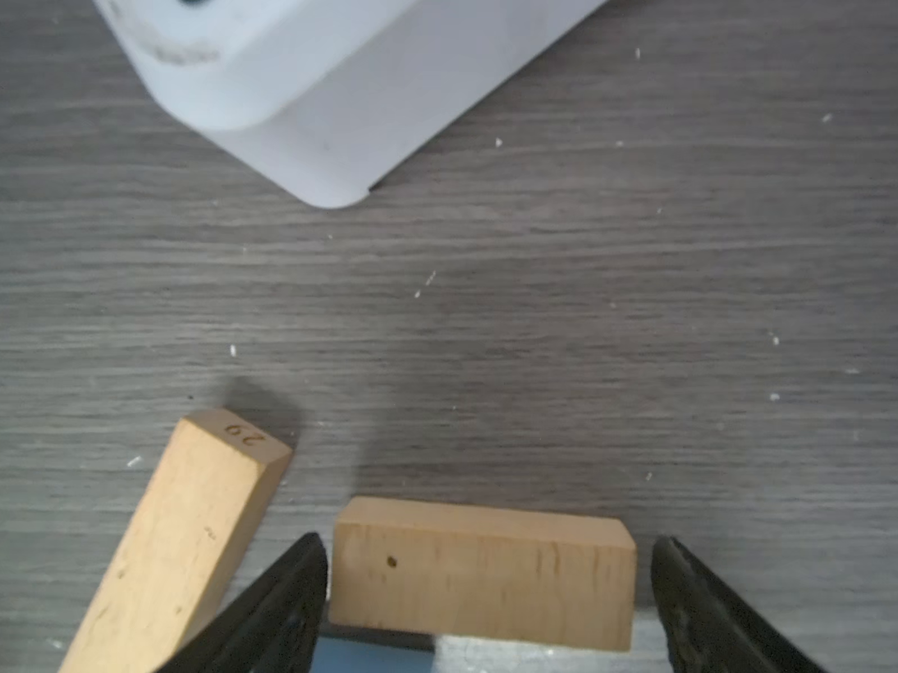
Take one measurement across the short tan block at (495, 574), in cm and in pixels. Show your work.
Physical size ≈ 6.9 cm
Edges: (332, 559), (635, 587)
Size in pixels = √((635 - 332)² + (587 - 559)²) = 304 px
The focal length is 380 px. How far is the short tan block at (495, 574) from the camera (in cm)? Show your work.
Distance = focal length × physical size / size in pixels = 380 × 6.9 / 304 = 8.6 cm
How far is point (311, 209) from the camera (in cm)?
10.8
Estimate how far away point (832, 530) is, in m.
0.101
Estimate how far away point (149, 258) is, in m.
0.111
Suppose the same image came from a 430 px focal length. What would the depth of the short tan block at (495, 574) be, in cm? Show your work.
Distance = focal length × physical size / size in pixels = 430 × 6.9 / 304 = 9.8 cm
